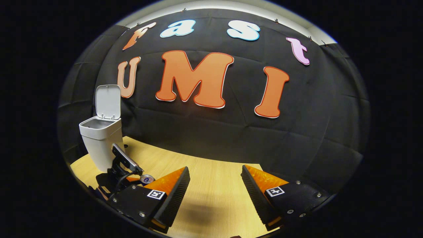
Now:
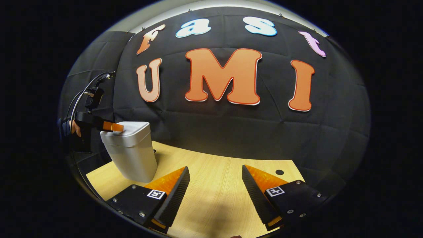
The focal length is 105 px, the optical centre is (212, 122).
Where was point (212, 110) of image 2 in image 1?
[179, 110]
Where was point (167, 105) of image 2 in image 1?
[140, 102]
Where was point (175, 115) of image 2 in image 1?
[145, 112]
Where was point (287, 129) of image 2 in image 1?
[252, 134]
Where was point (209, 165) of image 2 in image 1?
[174, 163]
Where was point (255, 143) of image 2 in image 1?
[219, 145]
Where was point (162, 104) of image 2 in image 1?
[135, 101]
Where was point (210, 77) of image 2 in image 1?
[180, 79]
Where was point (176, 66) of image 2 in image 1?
[152, 65]
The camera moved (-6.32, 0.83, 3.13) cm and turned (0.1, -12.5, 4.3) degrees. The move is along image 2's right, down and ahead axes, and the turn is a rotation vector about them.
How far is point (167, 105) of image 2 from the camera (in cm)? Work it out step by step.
Match in image 1: (140, 102)
Lens distortion: too large to triangulate
Estimated depth: about 59.0 cm
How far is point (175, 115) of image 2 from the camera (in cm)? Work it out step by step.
Match in image 1: (145, 112)
Lens distortion: too large to triangulate
Estimated depth: about 60.4 cm
